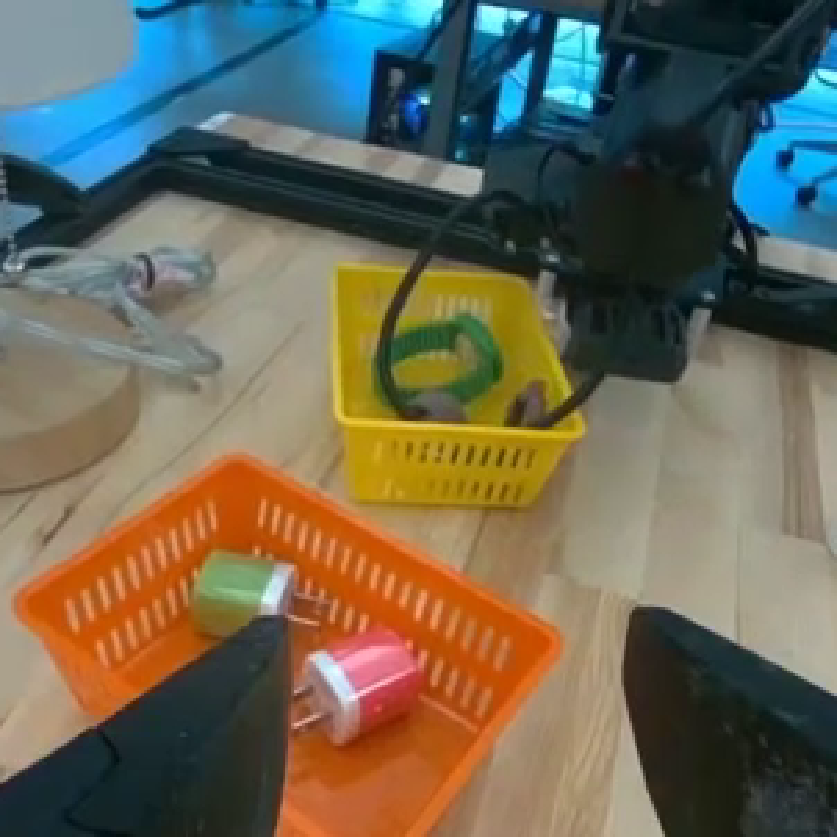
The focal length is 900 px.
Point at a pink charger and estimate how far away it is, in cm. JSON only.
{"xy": [361, 685], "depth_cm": 31.5}
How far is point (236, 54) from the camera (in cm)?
367.2
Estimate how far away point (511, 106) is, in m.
2.77
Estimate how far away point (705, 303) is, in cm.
60.1
